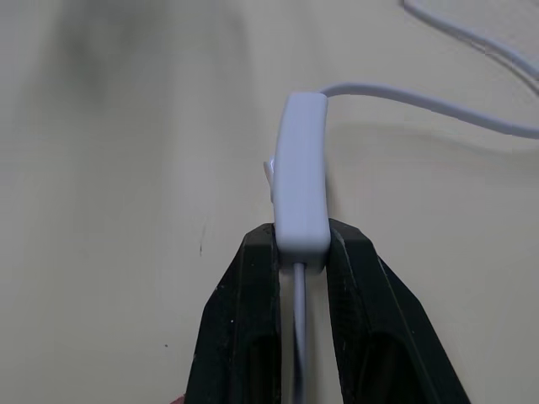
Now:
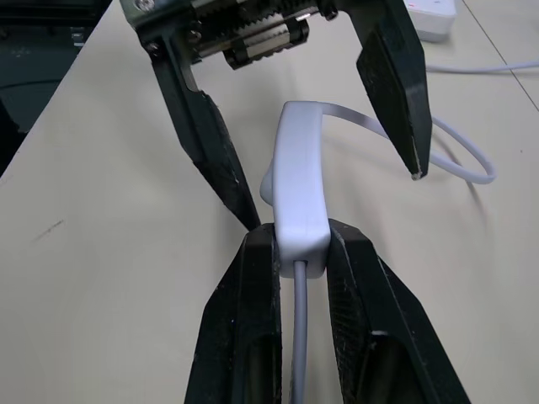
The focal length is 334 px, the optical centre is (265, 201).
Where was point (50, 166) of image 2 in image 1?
out of view
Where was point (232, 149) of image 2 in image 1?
moved
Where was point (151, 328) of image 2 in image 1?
[43, 269]
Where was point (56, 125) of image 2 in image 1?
out of view
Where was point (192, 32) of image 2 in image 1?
moved
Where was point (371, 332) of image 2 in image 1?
on the gripper
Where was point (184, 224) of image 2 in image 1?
[96, 146]
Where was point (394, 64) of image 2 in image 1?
moved
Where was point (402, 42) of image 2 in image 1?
moved
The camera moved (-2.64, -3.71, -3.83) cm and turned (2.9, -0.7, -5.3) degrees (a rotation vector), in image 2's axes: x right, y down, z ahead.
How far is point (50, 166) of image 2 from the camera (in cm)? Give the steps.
Same point in image 1: out of view, so can't triangulate
Depth ≈ 20.6 cm
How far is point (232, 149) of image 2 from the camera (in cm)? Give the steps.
Same point in image 1: it moved, so can't triangulate
Depth ≈ 11.7 cm
